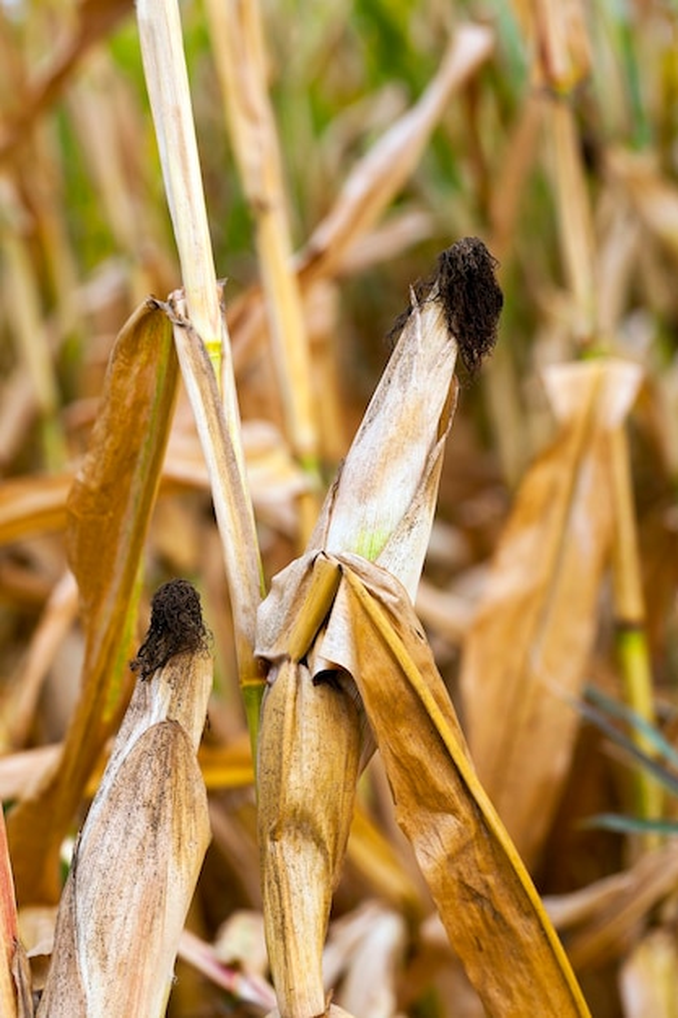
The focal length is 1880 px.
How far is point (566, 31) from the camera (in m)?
1.024
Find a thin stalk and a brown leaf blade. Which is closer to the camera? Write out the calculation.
Thin stalk: pixel (633, 623), depth: about 105.6 cm
Brown leaf blade: pixel (101, 574), depth: about 74.2 cm
Comparison: 74.2 < 105.6
Closer to the camera: brown leaf blade
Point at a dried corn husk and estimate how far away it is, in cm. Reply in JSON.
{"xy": [545, 604], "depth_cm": 103.8}
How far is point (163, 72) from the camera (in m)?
0.663
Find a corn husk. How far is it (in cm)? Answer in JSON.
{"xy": [290, 633], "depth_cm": 63.1}
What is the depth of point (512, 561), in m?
1.044
